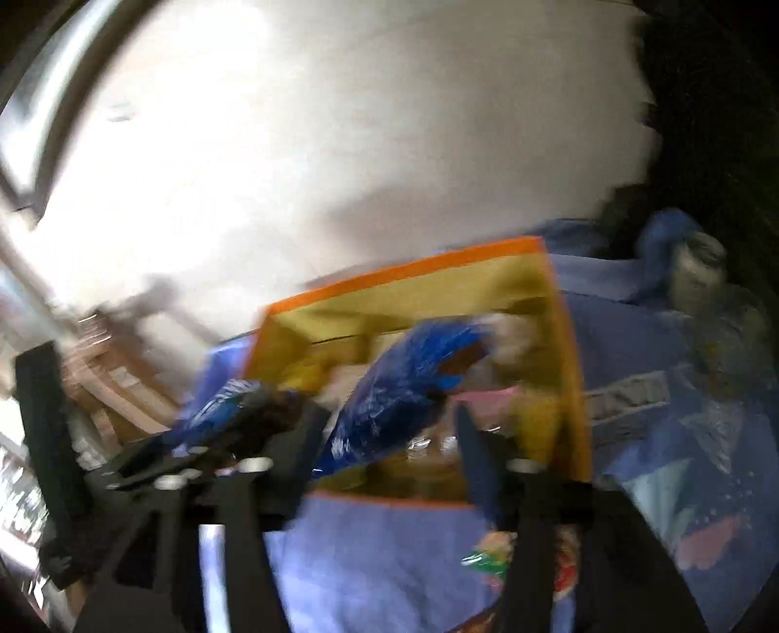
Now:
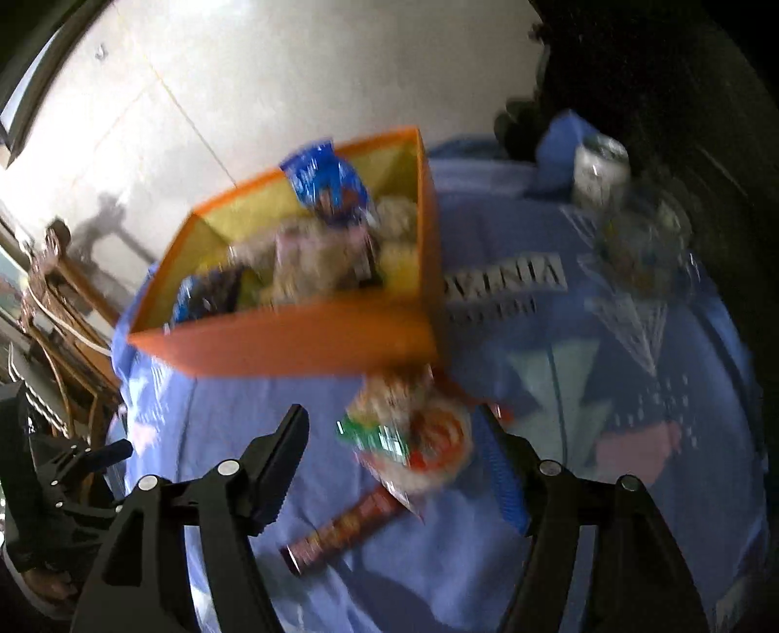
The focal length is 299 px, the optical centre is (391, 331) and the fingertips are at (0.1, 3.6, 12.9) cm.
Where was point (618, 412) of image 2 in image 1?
[698, 514]
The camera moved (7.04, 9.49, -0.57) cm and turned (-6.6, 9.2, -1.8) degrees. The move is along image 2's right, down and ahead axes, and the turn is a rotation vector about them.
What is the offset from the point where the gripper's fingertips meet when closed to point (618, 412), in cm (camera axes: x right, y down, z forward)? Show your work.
Match in image 1: (698, 514)
Lens distortion: too large to triangulate
Estimated depth ≈ 18.0 cm
Right of the camera ≈ 18.1 cm
Down from the camera ≈ 6.5 cm
From the fingertips = (right, down, depth) - fingertips = (18.1, 6.5, 18.0) - (0.1, 3.6, 12.9) = (18.0, 2.9, 5.1) cm
Would the fingertips close on that exact spot? no
